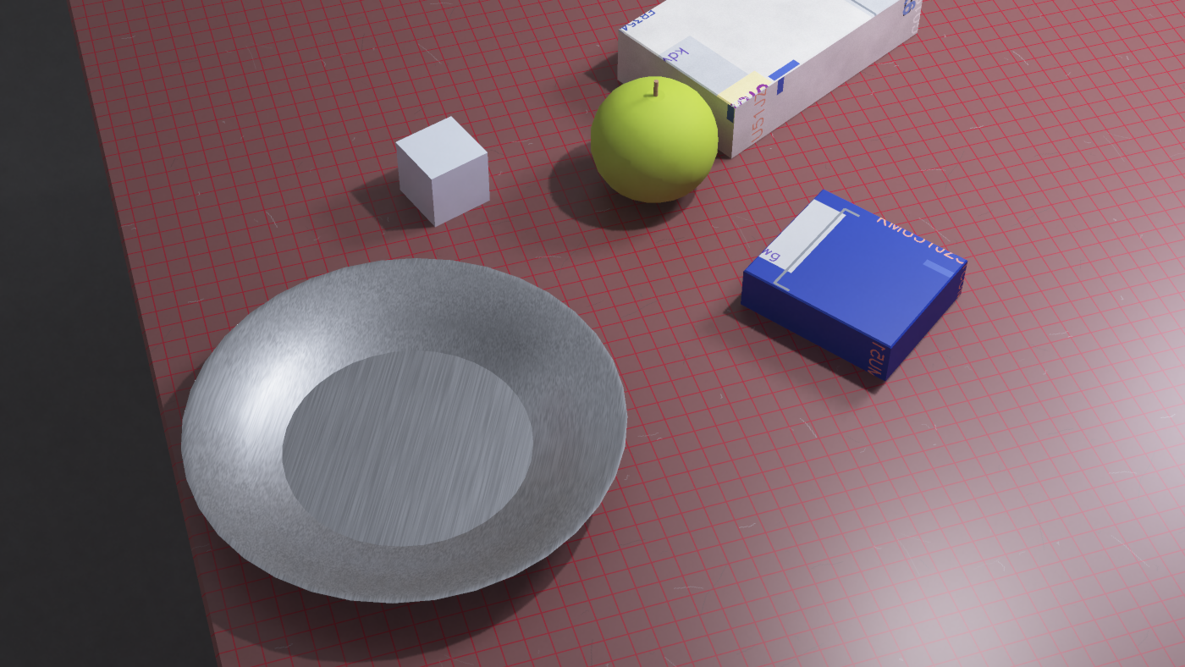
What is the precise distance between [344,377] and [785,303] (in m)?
0.23

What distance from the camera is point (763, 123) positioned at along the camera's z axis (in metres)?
1.15

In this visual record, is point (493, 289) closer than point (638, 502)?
No

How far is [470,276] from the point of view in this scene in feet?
3.46

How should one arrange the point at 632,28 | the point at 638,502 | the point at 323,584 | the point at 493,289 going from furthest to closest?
the point at 632,28
the point at 493,289
the point at 638,502
the point at 323,584

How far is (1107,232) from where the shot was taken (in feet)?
3.64

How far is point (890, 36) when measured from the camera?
1.20 m

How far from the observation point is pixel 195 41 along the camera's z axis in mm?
1218

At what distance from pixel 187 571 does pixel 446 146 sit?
2.567 feet

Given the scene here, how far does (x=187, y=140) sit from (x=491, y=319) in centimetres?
23.6

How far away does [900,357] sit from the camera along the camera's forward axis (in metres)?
1.04

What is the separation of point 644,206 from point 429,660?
0.32 metres

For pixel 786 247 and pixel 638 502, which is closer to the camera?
pixel 638 502

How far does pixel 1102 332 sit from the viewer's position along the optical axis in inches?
41.78

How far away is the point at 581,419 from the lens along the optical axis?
3.286ft

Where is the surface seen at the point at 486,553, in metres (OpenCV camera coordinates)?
(-0.050, 0.104, 0.949)

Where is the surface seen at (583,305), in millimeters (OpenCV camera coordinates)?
(-5, -15, 1073)
